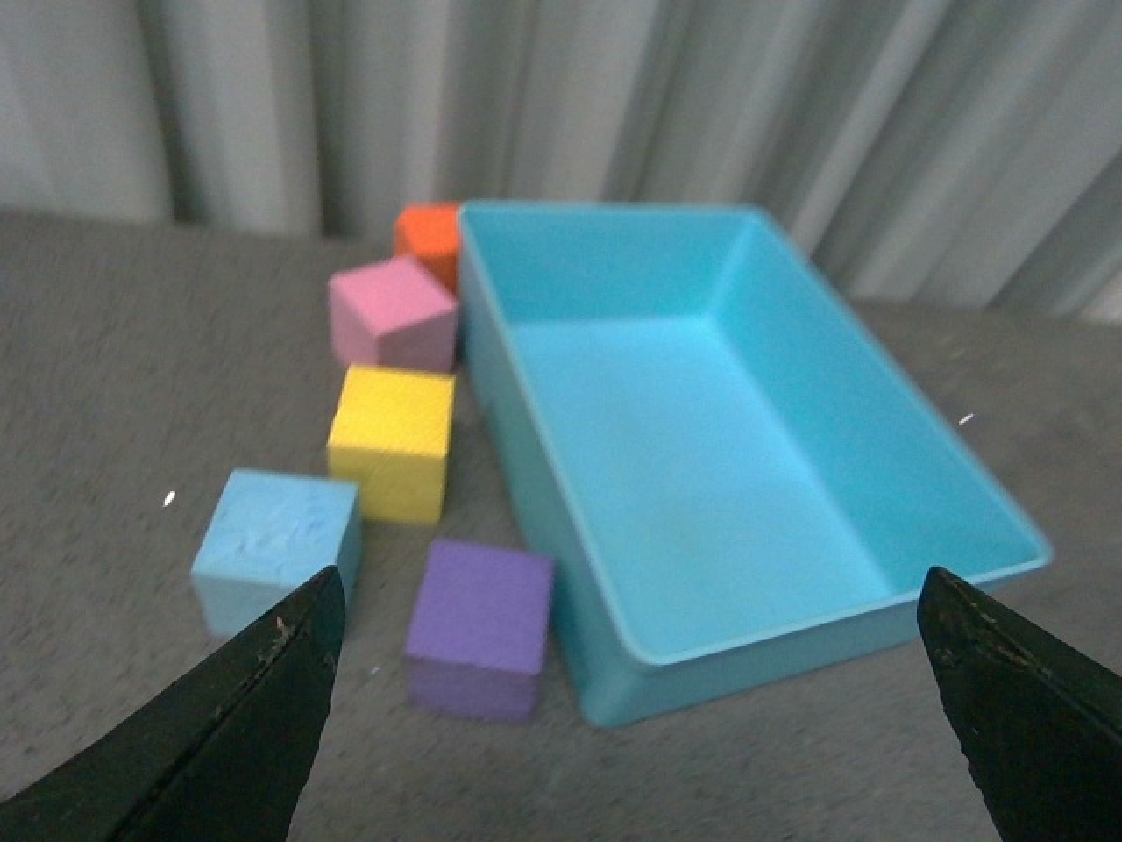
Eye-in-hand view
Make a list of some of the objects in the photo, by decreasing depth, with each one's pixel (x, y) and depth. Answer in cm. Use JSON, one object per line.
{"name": "orange block", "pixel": [430, 234], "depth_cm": 49.9}
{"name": "blue plastic bin", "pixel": [730, 485], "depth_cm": 47.0}
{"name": "pink block", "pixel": [393, 313], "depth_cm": 42.6}
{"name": "yellow cube", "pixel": [390, 435], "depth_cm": 35.4}
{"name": "light blue cube", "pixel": [269, 532], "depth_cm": 31.2}
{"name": "purple cube", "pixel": [475, 646], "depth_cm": 29.0}

